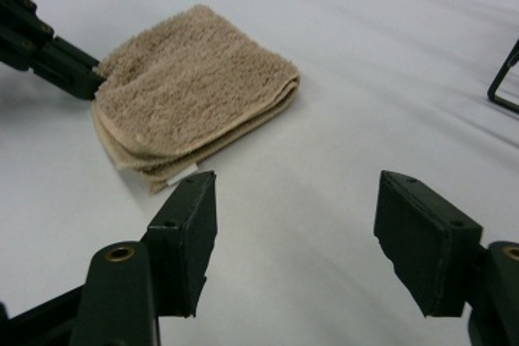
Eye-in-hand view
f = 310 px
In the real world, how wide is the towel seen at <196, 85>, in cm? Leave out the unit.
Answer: 13.0
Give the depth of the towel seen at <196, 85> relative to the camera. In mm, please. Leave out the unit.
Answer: 220
